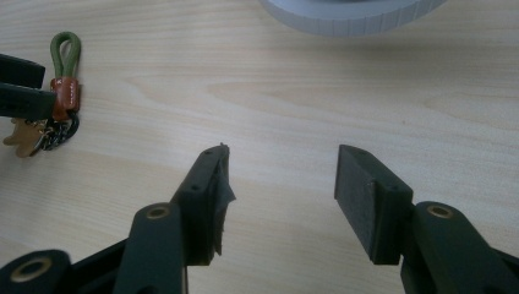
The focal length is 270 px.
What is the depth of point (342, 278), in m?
0.144
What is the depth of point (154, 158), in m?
0.207
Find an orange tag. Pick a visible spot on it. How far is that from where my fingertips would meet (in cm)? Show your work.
Where the fingertips would meet: at (280, 162), depth ≈ 11.2 cm
Orange tag: at (64, 85), depth ≈ 23.9 cm
Forward = object depth - fingertip depth = 23.9 - 11.2 = 12.7 cm
Right of the fingertips ≈ -18.5 cm
Down from the fingertips ≈ -6.2 cm
Distance = √(forward² + right² + down²) = √(12.7² + (-18.5)² + (-6.2)²) = 23.3 cm
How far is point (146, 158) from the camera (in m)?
0.209
